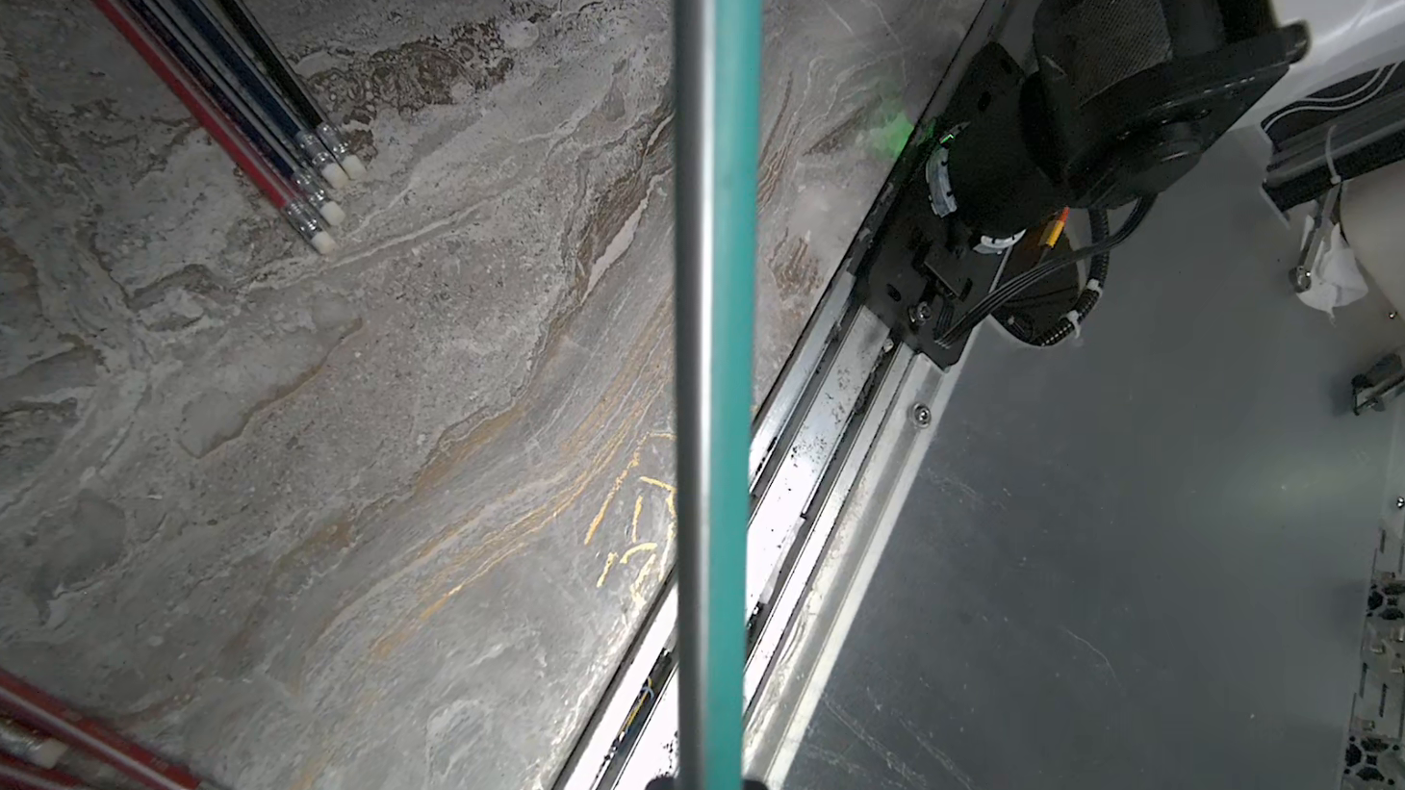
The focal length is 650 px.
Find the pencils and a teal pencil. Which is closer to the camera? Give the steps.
Pencils: at (257, 111), depth ≈ 23.4 cm
Teal pencil: at (724, 414), depth ≈ 5.7 cm
Comparison: 5.7 < 23.4
Closer: teal pencil
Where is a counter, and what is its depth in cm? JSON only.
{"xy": [310, 414], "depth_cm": 22.9}
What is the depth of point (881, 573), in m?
0.317
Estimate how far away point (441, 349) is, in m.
0.250
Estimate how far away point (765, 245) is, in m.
0.319
